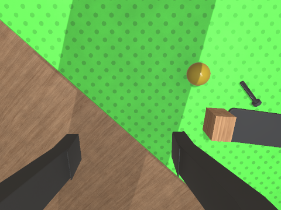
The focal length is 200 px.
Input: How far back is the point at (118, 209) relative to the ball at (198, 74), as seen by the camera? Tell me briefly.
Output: About 91.3cm further away.
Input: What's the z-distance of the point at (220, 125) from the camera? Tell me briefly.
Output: Close to 33.2cm.
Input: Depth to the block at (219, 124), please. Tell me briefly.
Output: 33.1cm or so.
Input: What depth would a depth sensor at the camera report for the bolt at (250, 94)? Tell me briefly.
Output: Estimated at 35.7cm.
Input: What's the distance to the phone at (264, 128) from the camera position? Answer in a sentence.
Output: The phone at (264, 128) sits about 37.9cm away.
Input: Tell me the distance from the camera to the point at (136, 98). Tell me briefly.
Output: 36.6cm or so.
